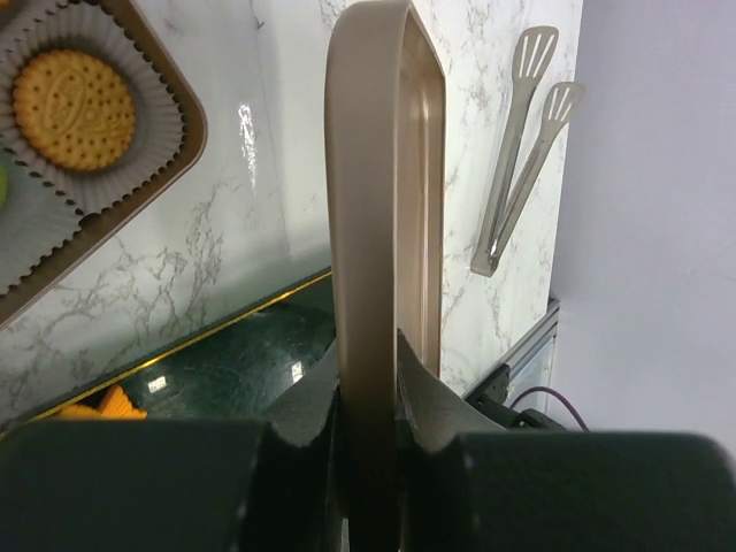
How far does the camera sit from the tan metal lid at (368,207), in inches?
3.1 inches
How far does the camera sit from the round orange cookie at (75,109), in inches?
7.4 inches
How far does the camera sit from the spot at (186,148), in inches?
7.8 inches
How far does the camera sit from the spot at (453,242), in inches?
19.2 inches
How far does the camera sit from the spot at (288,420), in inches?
2.9 inches
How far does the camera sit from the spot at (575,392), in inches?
34.2 inches
